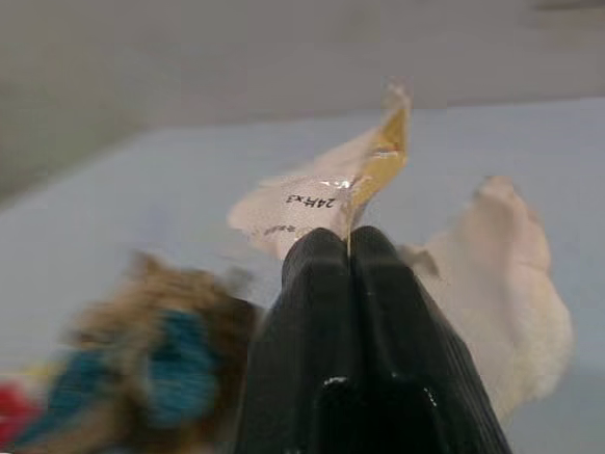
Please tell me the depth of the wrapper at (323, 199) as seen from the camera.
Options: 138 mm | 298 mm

138 mm

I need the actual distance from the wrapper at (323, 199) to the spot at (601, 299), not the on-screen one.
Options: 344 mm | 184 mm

184 mm

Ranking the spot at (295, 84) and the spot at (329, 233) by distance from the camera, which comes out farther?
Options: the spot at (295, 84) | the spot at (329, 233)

the spot at (295, 84)

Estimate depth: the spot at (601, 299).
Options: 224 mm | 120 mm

224 mm

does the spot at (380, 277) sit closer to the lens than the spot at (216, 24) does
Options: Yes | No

Yes

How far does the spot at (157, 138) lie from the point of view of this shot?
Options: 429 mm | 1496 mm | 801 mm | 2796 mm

801 mm

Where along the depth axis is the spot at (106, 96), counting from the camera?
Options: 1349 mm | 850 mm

850 mm

